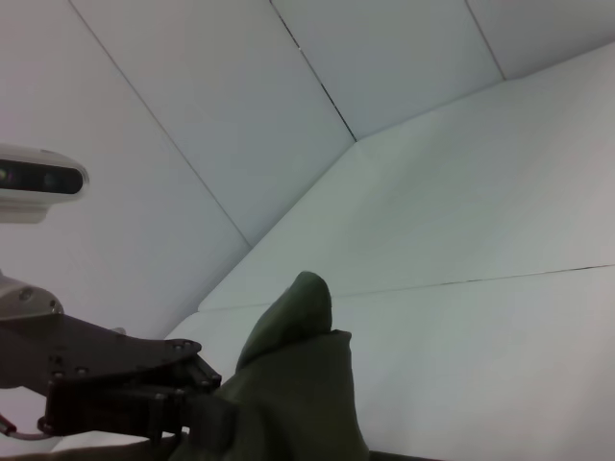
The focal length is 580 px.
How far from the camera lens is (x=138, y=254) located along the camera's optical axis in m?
1.019

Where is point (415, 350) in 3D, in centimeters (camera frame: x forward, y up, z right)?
(54.4, -10.9, 9.6)

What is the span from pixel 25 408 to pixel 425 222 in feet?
2.148

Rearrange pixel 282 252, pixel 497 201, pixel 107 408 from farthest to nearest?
pixel 282 252 → pixel 497 201 → pixel 107 408

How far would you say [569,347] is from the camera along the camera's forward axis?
436 mm

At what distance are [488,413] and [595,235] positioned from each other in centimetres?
20.8

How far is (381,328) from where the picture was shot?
0.611m

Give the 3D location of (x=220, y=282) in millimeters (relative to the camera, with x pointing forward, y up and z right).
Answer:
(1115, -95, -177)

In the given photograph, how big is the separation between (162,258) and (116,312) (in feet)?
0.404

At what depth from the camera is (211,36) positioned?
1143 mm

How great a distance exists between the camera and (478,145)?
34.90 inches

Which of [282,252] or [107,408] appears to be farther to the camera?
[282,252]

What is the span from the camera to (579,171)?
64.3 cm

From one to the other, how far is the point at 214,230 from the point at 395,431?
0.717 metres

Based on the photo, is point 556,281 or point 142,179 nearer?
point 556,281

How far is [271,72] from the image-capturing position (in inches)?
48.25

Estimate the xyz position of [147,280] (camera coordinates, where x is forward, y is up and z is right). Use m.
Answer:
(1.025, -0.084, -0.290)

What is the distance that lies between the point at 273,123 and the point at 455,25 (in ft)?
1.331

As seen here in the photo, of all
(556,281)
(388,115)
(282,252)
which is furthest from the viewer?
(388,115)

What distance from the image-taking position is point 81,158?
0.969 m

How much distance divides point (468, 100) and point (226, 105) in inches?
18.38

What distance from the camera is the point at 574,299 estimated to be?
476mm

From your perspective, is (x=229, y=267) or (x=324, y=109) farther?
(x=324, y=109)
